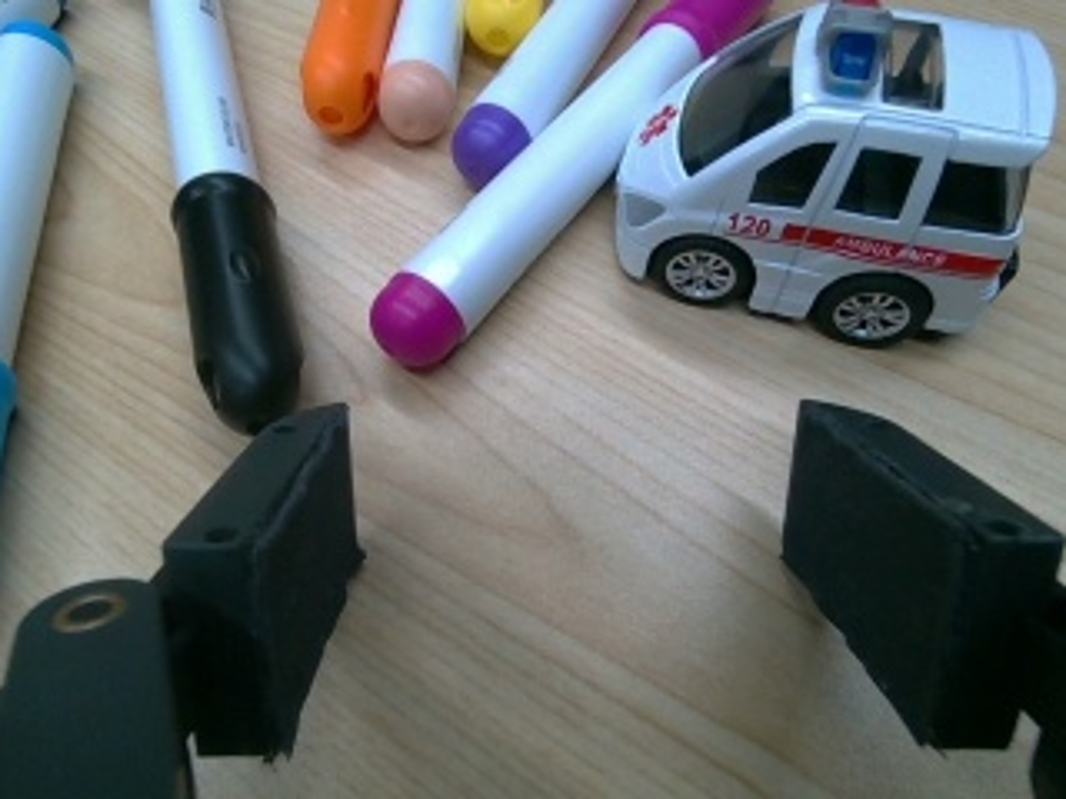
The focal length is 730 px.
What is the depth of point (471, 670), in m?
0.10
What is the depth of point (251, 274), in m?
0.11
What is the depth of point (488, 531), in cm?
10.9
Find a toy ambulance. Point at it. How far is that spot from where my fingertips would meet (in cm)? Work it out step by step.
Where the fingertips would meet: at (566, 442), depth ≈ 11.2 cm
Toy ambulance: at (847, 158), depth ≈ 10.1 cm
Ahead = object depth − fingertip depth = 10.1 − 11.2 = -1.1 cm
Right of the fingertips ≈ 3.9 cm
Down from the fingertips ≈ -4.1 cm
Distance = √(ahead² + right² + down²) = √((-1.1)² + 3.9² + (-4.1)²) = 5.8 cm
